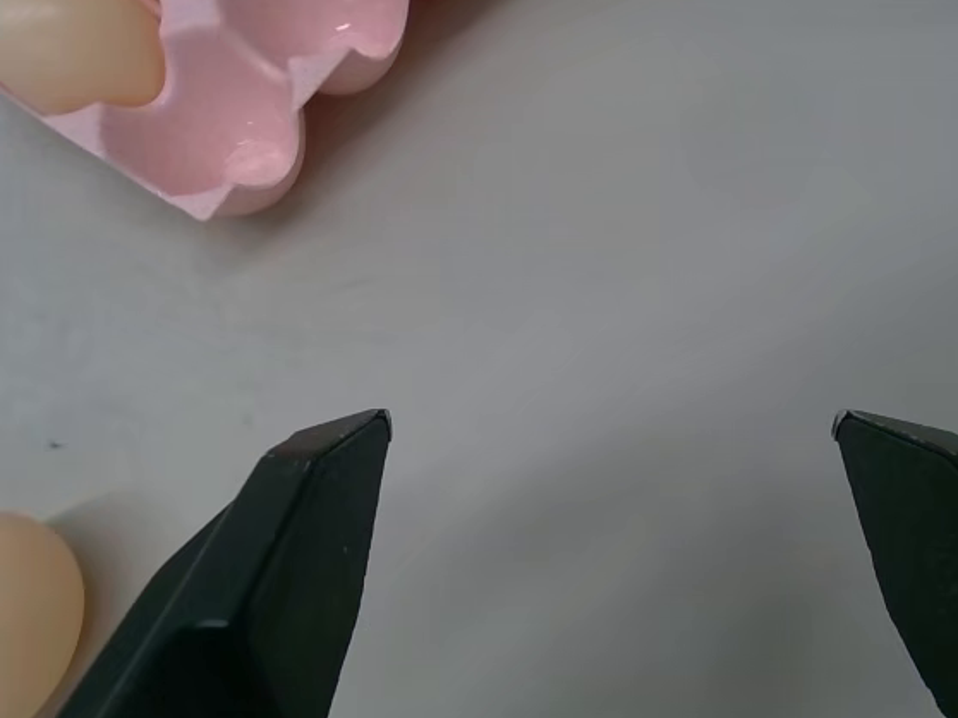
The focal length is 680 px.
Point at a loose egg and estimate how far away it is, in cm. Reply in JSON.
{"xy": [35, 612], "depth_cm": 13.4}
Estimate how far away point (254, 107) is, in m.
0.167
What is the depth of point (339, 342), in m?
0.165
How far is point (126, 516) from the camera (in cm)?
15.5
